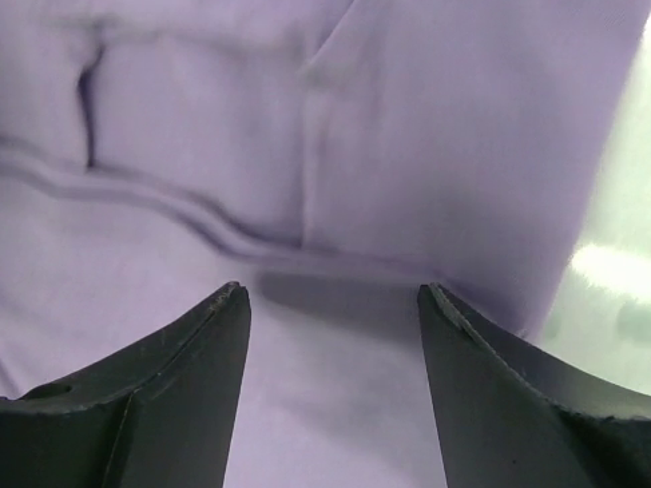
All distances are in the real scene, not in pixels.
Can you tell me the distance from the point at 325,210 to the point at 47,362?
136mm

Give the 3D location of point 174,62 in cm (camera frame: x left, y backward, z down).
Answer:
(4.4, -15.3, -5.3)

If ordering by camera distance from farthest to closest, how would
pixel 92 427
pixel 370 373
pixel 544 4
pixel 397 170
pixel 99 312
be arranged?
pixel 99 312
pixel 370 373
pixel 397 170
pixel 544 4
pixel 92 427

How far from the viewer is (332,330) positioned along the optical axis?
0.553ft

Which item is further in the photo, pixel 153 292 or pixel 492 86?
pixel 153 292

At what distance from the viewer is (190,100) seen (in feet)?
0.52

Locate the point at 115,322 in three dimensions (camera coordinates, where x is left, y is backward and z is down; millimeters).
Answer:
(78, -196, 29)

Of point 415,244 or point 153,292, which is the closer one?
point 415,244

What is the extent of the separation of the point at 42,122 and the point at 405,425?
0.16m

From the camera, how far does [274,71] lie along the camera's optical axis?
0.14 m

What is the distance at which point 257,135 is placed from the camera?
154 millimetres

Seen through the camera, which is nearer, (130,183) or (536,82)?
(536,82)

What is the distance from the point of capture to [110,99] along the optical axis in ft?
0.55

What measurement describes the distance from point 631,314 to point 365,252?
0.08m

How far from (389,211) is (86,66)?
104mm

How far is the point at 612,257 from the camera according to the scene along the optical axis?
0.458ft

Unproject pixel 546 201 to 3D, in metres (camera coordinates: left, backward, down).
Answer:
(-0.055, -0.131, -0.011)

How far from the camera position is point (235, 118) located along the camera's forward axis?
0.508 ft

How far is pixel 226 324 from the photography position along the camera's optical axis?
0.406ft

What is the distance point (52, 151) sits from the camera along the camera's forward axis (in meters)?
0.18

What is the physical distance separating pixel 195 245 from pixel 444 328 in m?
0.09

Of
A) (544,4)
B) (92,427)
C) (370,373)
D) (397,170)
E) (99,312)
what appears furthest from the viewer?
(99,312)

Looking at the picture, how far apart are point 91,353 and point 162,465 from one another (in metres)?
0.14
